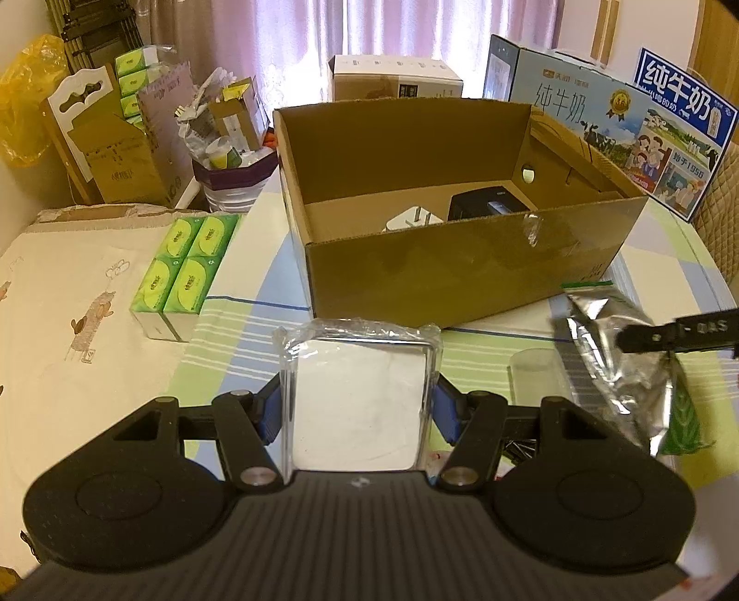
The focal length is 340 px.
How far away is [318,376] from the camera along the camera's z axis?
0.126 m

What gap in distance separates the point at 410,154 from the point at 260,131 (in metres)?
0.704

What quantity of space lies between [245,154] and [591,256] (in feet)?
2.956

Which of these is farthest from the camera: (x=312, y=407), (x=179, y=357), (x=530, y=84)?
(x=179, y=357)

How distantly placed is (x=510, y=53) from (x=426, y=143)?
20.0 centimetres

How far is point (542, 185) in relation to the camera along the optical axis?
392mm

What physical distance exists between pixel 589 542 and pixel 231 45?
1.630 metres

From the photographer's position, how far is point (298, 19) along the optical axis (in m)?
1.025

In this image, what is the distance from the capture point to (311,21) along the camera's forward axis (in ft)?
3.387

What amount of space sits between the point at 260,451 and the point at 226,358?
222mm

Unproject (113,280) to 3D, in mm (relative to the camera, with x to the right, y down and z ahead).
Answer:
(-597, -33, 678)

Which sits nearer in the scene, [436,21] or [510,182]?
[510,182]

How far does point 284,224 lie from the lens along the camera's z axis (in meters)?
0.378

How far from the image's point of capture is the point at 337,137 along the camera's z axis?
1.108 ft

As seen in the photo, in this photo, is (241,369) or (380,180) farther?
(380,180)

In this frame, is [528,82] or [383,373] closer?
[383,373]

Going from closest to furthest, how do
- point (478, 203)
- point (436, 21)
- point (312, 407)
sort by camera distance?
1. point (312, 407)
2. point (478, 203)
3. point (436, 21)

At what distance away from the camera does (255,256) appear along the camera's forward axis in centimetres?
34.7

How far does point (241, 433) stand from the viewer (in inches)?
2.97

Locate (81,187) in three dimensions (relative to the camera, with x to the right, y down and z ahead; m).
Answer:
(-0.929, -0.355, 0.829)

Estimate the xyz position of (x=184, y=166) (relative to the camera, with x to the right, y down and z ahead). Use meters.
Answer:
(-0.571, -0.413, 0.958)

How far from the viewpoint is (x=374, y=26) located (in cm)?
102.9

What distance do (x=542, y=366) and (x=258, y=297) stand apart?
0.265 metres
